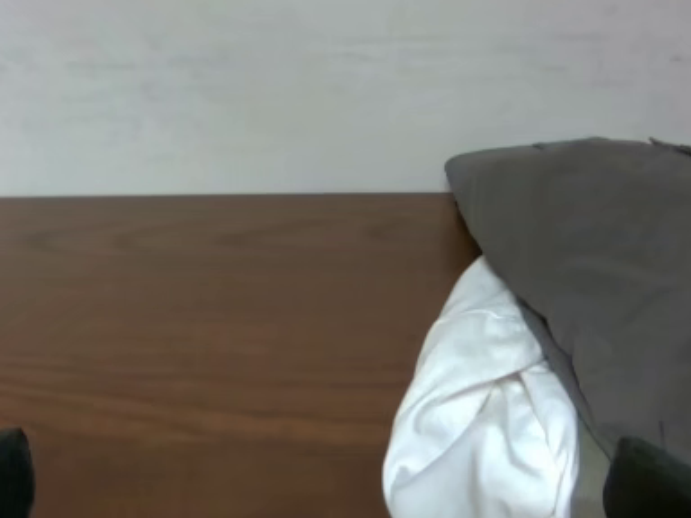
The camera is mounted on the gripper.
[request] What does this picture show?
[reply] A crumpled white cloth and a grey pillow-like item lie against a brown wood-grain panel below a pale wall.
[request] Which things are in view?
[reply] White cloth, grey pillow-like item, brown wooden panel, pale wall, dark gripper tips
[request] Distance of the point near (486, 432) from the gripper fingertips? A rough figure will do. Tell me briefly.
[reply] I estimate 9 inches.
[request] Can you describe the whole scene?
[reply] A brown wood-grain surface fills much of the view, with a pale, faintly mottled wall above it. On the right, a smooth grey pillow-like item sits next to a bunched, shiny white cloth. Dark gripper tips show at the lower left and lower right edges.
